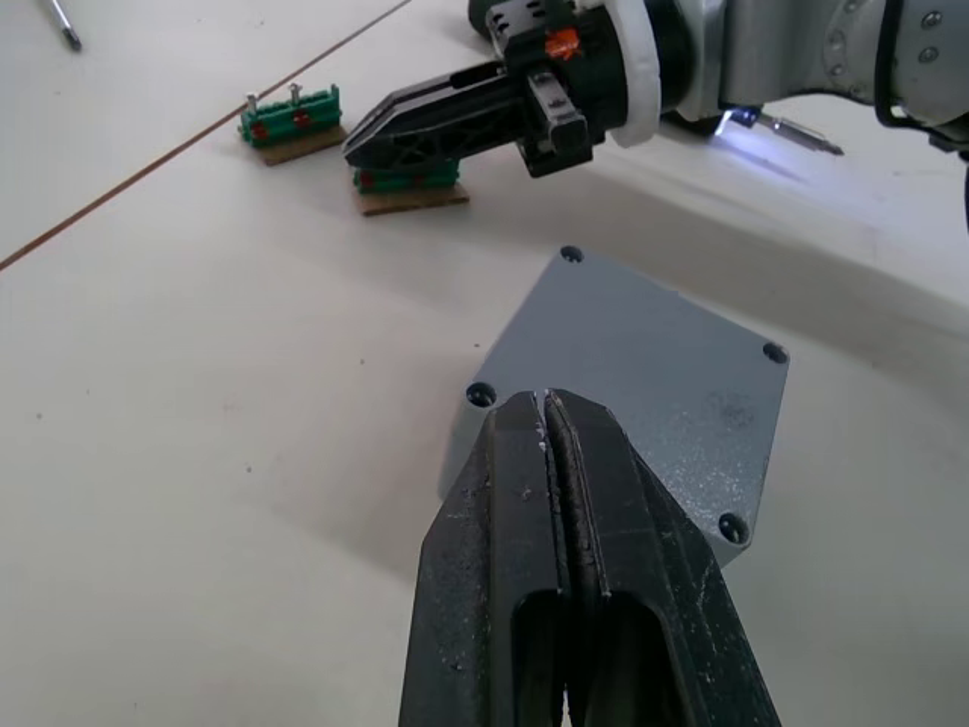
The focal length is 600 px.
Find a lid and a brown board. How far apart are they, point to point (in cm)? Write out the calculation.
Lid: at (635, 365), depth: about 15.7 cm
Brown board: at (412, 202), depth: about 26.4 cm
Offset across the image: about 10.1 cm
Depth offset = 26.4 - 15.7 = 10.7 cm
Total distance = sqrt(offset across the image^2 + depth offset^2) = sqrt(10.1^2 + 10.7^2) = 14.7 cm
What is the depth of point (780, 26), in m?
0.211
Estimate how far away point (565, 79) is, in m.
0.218
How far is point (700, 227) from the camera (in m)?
0.302
